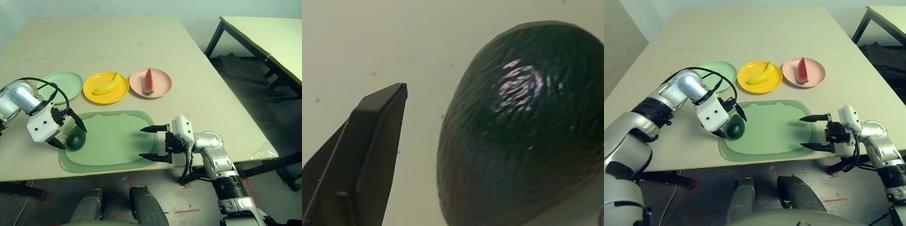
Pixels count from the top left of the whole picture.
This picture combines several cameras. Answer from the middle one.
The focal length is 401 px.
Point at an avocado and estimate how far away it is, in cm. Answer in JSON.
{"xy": [529, 127], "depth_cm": 11.7}
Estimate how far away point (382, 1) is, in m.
0.200
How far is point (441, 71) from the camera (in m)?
0.191
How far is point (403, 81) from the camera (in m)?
0.197
